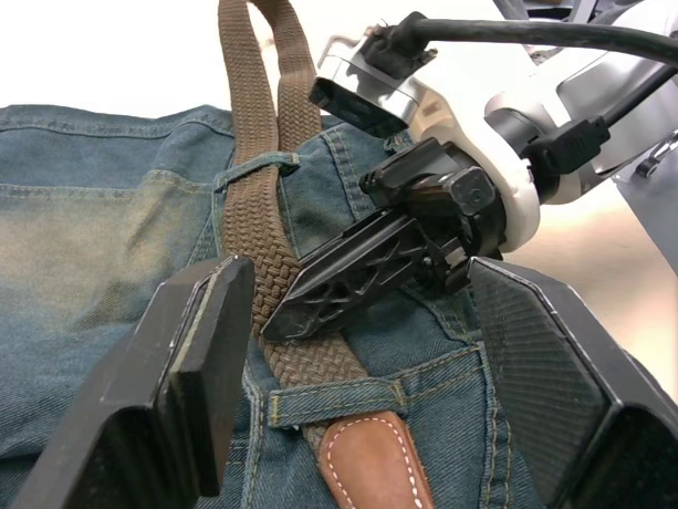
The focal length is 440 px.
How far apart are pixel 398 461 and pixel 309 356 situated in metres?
0.05

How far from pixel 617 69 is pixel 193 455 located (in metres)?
0.21

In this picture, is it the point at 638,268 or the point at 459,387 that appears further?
the point at 638,268

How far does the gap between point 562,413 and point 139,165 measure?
0.25 meters

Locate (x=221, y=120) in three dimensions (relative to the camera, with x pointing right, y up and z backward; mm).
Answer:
(-72, 82, -265)

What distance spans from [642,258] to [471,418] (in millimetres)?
154

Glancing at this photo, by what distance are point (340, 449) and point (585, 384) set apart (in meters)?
0.11

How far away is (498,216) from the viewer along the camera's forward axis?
0.544 ft

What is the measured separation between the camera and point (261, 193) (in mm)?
214

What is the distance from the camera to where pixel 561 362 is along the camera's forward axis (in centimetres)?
6.5

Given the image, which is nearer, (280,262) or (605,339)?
(605,339)

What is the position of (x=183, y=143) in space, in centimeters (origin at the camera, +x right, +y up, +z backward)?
(-9.1, 6.5, -25.2)

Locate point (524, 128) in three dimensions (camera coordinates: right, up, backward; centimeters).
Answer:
(7.8, 5.3, -18.2)

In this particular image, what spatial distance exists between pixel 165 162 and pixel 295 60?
0.353ft

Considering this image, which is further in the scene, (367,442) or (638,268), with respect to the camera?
(638,268)

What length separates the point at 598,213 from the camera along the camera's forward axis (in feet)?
0.88

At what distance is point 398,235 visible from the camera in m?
0.17

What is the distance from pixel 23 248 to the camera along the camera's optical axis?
213 millimetres

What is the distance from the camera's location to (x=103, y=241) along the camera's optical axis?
0.706ft

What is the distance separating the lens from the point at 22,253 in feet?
0.69

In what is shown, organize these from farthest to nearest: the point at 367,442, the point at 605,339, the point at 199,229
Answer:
the point at 199,229, the point at 367,442, the point at 605,339

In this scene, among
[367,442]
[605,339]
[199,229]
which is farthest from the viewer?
[199,229]

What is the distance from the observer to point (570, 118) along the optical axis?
0.595 ft
